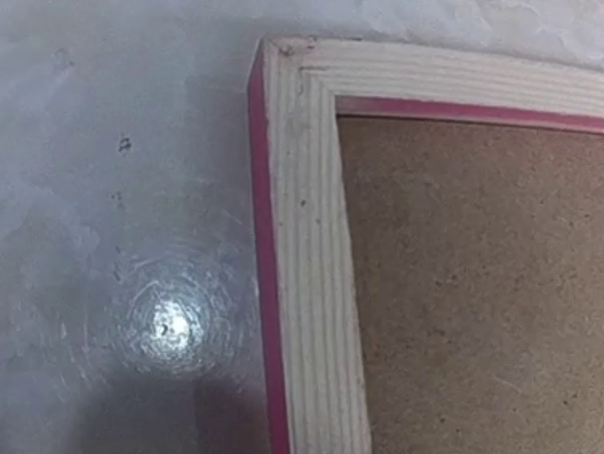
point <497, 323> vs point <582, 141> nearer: point <497, 323>
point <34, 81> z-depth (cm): 11.7
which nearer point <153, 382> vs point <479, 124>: point <153, 382>
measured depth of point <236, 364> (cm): 10.9
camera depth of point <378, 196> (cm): 12.4
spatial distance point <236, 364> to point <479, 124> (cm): 8.3
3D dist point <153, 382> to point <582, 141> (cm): 12.6
